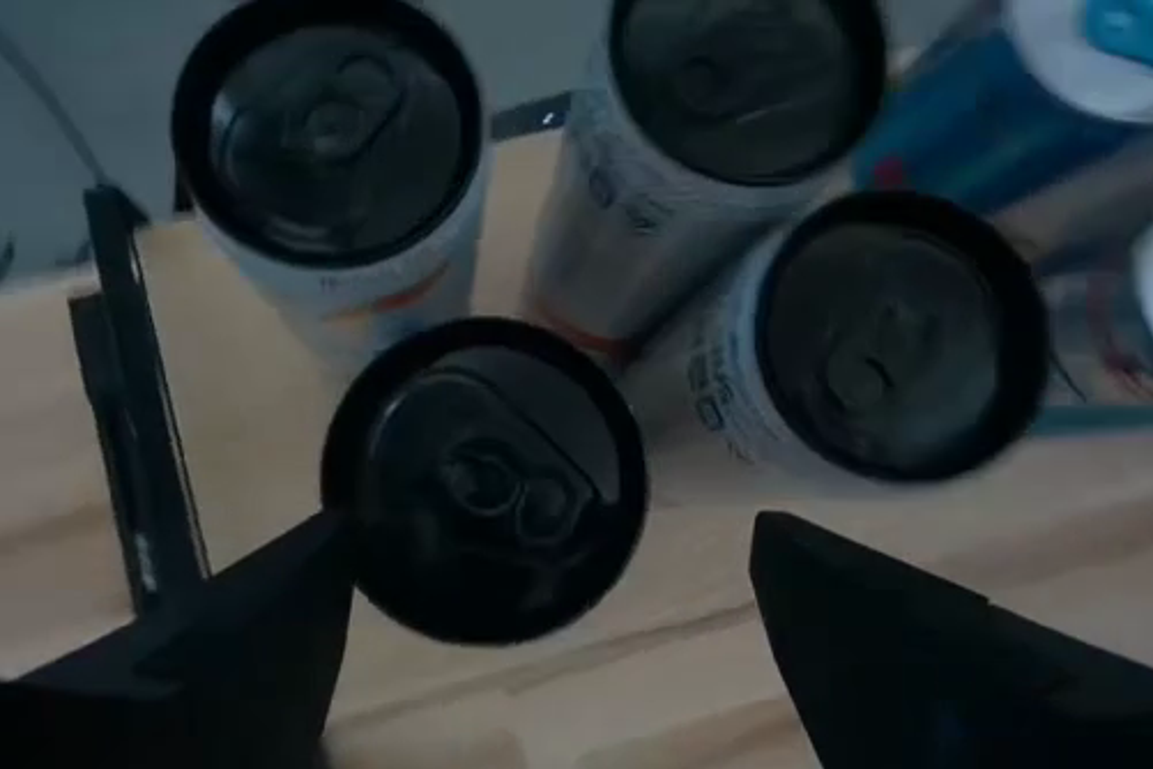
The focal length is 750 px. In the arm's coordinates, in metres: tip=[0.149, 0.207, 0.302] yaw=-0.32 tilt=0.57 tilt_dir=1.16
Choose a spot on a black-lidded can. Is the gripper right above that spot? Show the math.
Black-lidded can: at (484, 457)
Where the gripper would land: (565, 553)
Gap right in the picture ≈ -0.012 m
Gap up in the picture ≈ 0.015 m
Picture right, in the arm's axes = (cos(yaw), sin(yaw)) = (cos(-0.32), sin(-0.32)) = (0.949, -0.315)
Picture up, in the arm's axes = (-sin(yaw), cos(yaw)) = (0.315, 0.949)
Move = gap right * picture right + gap up * picture up = -0.012 * (0.949, -0.315) + 0.015 * (0.315, 0.949) = (-0.007, 0.018) m
New position = tip + move = (0.149, 0.207) + (-0.007, 0.018) = (0.142, 0.225) m
Length of the move = sqrt((-0.007)^2 + 0.018^2) = 0.019 m
Lined up (within 0.02 m)? 0.019 < 0.02, so yes
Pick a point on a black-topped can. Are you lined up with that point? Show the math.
Black-topped can: at (843, 376)
Where the gripper would land: (565, 553)
Gap right in the picture ≈ 0.051 m
Gap up in the picture ≈ 0.031 m
Picture right, in the arm's axes = (cos(yaw), sin(yaw)) = (cos(-0.32), sin(-0.32)) = (0.949, -0.315)
Picture up, in the arm's axes = (-sin(yaw), cos(yaw)) = (0.315, 0.949)
Move = gap right * picture right + gap up * picture up = 0.051 * (0.949, -0.315) + 0.031 * (0.315, 0.949) = (0.058, 0.013) m
New position = tip + move = (0.149, 0.207) + (0.058, 0.013) = (0.207, 0.220) m
Length of the move = sqrt(0.058^2 + 0.013^2) = 0.059 m
Lined up (within 0.02 m)? 0.059 >= 0.02, so no
